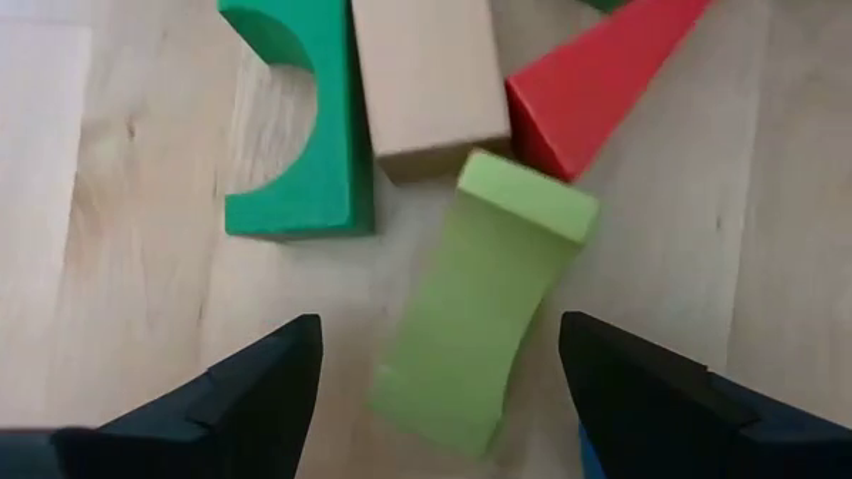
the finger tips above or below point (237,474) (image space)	above
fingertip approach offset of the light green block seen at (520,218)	0.5 centimeters
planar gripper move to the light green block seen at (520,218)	right by 1.7 centimeters / up by 2.9 centimeters
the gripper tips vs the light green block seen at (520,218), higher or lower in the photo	lower
